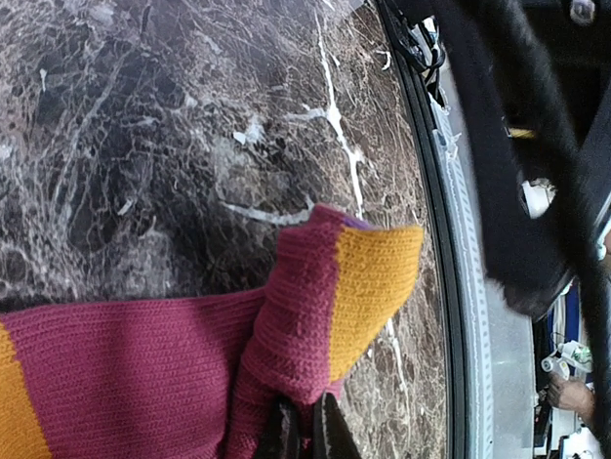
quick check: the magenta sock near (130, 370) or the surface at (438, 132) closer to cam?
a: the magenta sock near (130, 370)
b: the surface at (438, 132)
a
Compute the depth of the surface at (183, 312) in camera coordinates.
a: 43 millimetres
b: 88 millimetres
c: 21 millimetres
b
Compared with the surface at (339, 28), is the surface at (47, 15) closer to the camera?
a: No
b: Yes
b
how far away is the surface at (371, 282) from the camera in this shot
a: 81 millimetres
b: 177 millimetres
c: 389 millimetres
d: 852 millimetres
a
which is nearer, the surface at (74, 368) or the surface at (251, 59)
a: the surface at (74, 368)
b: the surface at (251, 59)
a
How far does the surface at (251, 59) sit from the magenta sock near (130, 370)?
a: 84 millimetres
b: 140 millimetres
b
